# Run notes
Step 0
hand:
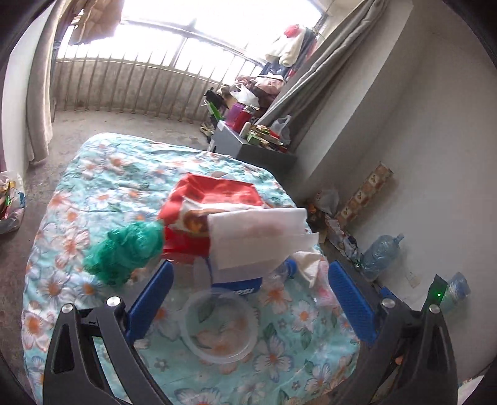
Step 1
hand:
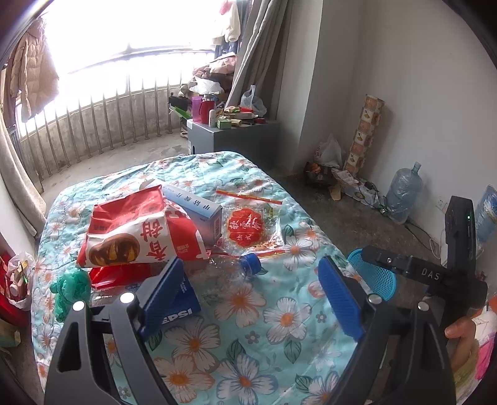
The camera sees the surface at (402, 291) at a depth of 0.750 m.
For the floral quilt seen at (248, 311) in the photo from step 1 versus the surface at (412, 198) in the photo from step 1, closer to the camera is the floral quilt seen at (248, 311) in the photo from step 1.
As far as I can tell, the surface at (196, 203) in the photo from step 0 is 0.231 m from the camera.
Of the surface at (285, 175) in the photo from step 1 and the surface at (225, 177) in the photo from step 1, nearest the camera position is the surface at (225, 177) in the photo from step 1.
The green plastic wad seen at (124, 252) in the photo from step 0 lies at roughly 0.175 m from the camera.
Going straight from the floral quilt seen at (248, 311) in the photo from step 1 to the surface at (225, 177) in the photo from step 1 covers 0.292 m.
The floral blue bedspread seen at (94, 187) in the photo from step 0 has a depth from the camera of 0.273 m.
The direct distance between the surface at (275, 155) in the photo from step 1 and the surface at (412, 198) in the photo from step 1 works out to 1.167 m.
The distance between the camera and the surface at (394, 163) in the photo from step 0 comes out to 1.363 m.
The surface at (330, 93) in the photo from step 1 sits 1.197 m from the camera.
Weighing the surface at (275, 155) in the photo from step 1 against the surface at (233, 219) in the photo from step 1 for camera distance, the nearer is the surface at (233, 219) in the photo from step 1.
